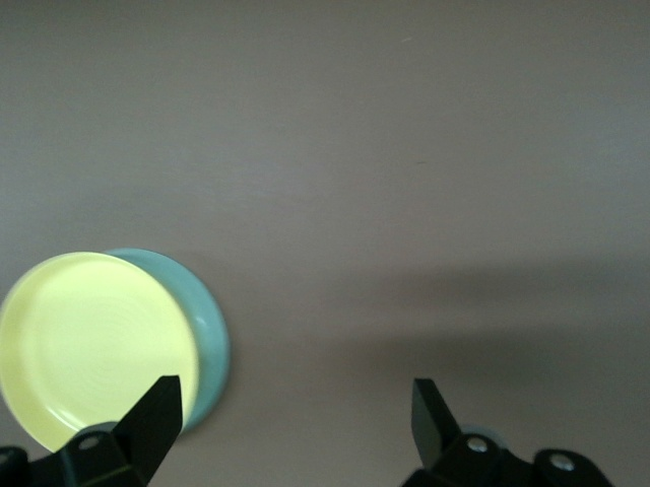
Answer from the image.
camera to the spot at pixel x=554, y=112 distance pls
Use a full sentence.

In camera coordinates, the spot at pixel x=554, y=112 has a depth of 12.3 inches.

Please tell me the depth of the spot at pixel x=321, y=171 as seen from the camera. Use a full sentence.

The spot at pixel x=321, y=171 has a depth from the camera of 13.3 inches.

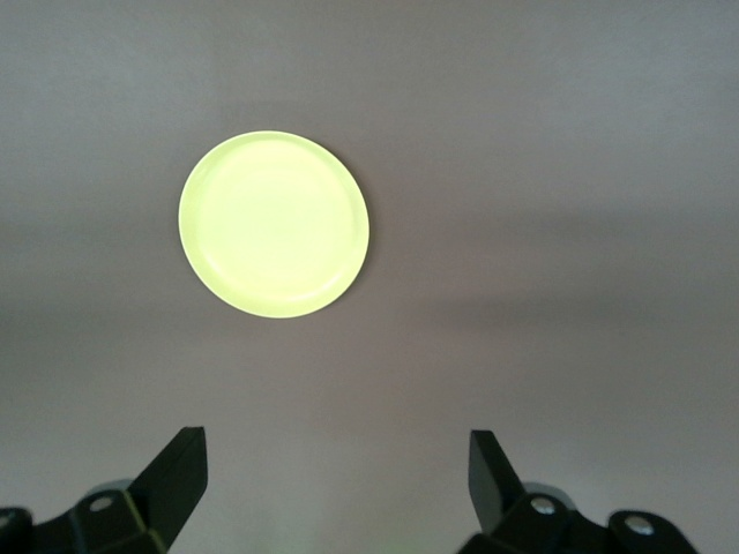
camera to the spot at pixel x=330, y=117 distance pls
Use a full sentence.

In camera coordinates, the spot at pixel x=330, y=117 has a depth of 16.6 inches.

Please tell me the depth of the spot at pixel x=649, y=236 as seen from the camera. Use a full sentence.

The spot at pixel x=649, y=236 has a depth from the camera of 17.9 inches.

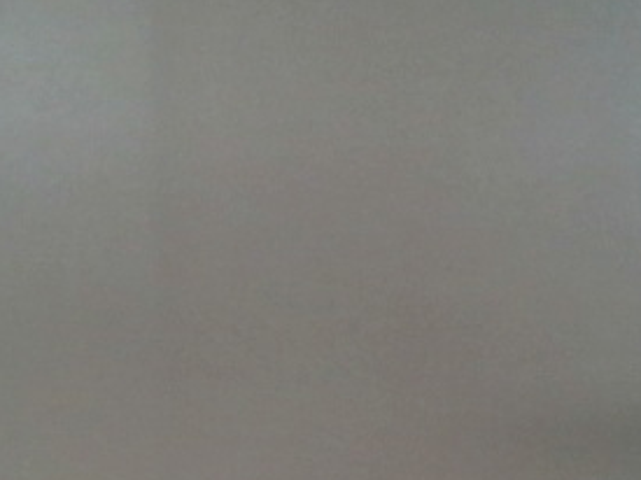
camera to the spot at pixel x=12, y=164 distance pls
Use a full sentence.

In camera coordinates, the spot at pixel x=12, y=164 has a depth of 21.9 inches.

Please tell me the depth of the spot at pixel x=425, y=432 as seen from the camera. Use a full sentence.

The spot at pixel x=425, y=432 has a depth from the camera of 22.3 inches.

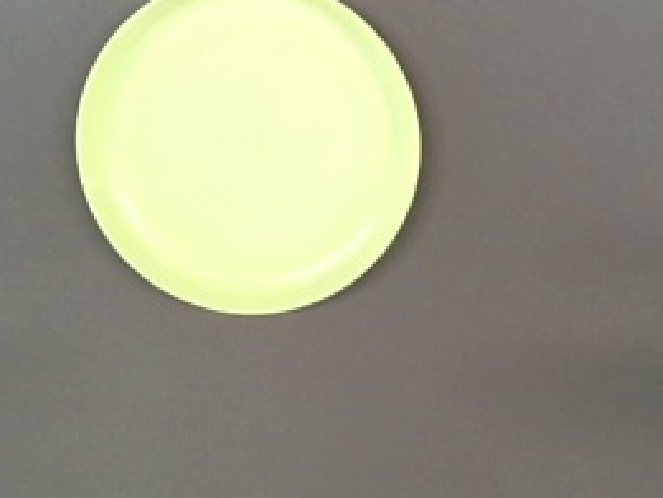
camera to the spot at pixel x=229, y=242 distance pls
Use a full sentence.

In camera coordinates, the spot at pixel x=229, y=242 has a depth of 21.9 inches.

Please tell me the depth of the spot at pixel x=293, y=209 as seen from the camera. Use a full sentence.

The spot at pixel x=293, y=209 has a depth from the camera of 21.6 inches.

